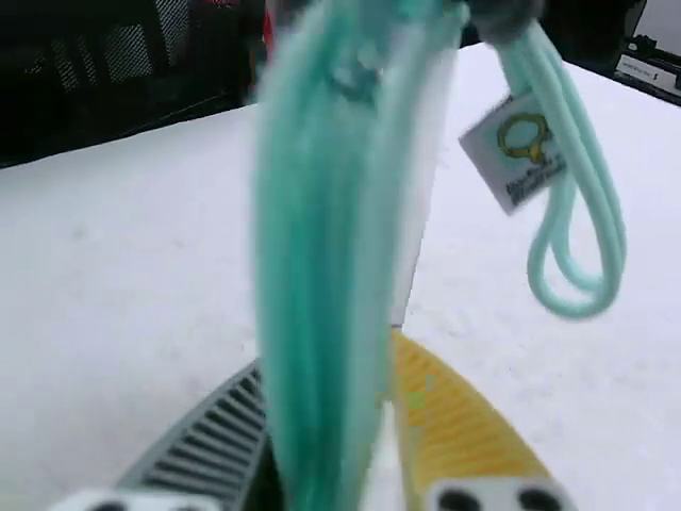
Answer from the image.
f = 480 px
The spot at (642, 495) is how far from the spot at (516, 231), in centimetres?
20.2
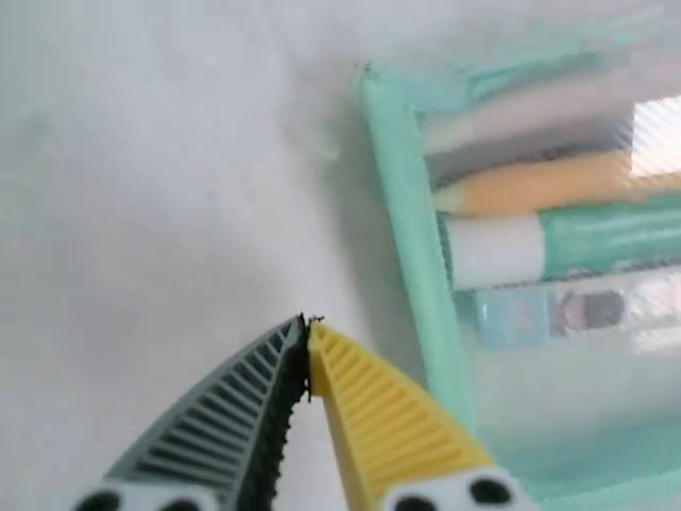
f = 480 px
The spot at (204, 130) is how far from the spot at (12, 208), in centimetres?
6.6
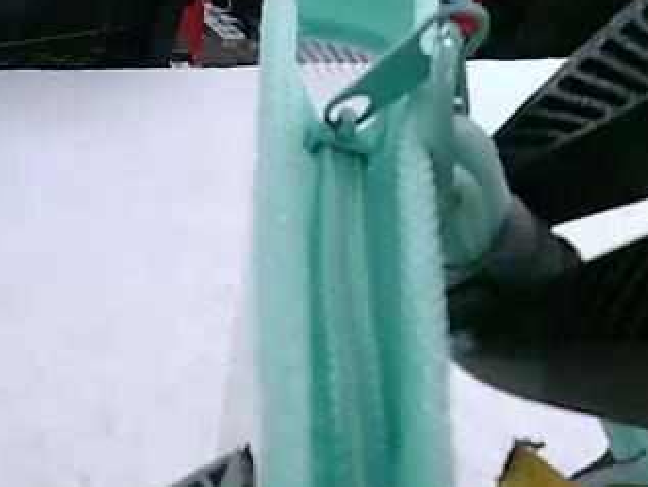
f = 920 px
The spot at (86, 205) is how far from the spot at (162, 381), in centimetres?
11.2
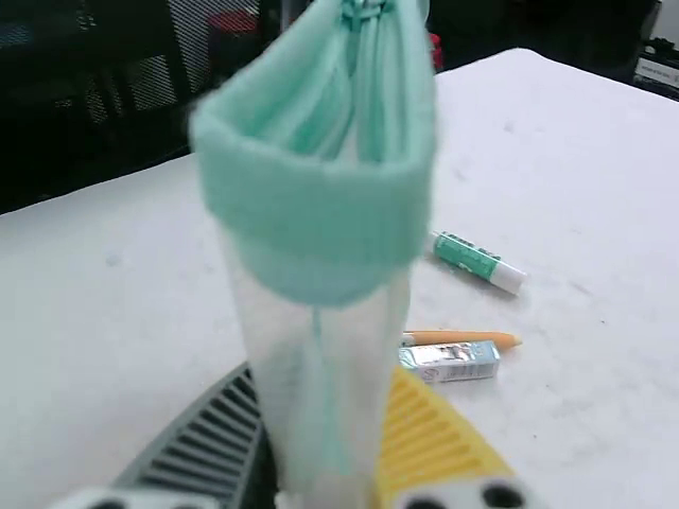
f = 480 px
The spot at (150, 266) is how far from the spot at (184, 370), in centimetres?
10.8
